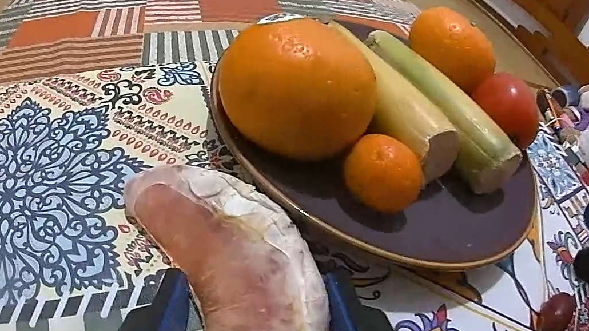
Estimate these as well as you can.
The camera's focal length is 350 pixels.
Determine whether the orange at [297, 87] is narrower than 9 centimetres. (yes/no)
yes
